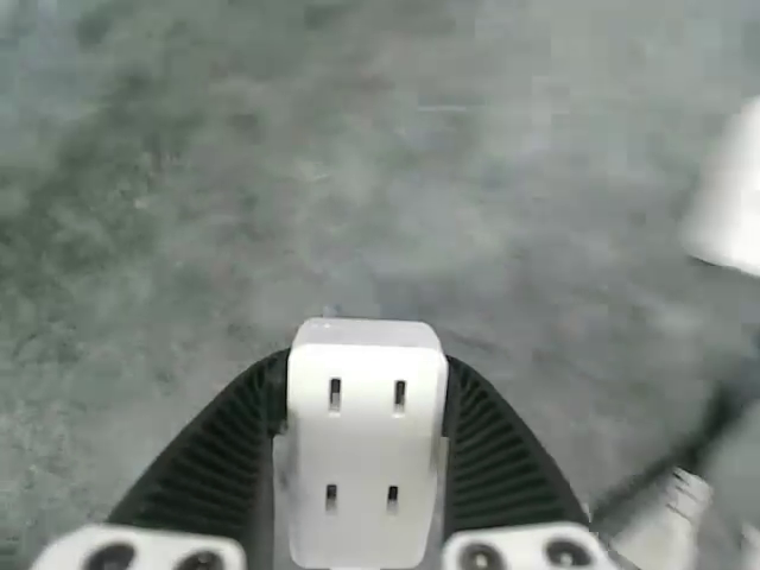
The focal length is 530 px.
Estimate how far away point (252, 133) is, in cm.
16.0
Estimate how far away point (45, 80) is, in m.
0.15
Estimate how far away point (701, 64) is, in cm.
17.1
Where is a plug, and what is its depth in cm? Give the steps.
Position in the image: (368, 380)
Edges: (289, 442), (439, 445)
Apparent size = √((439 - 289)² + (445 - 442)²) = 150 px
Actual size ≈ 3.2 cm
Distance from the camera = focal length × actual size / apparent size = 530 × 3.2 / 150 = 11.3 cm
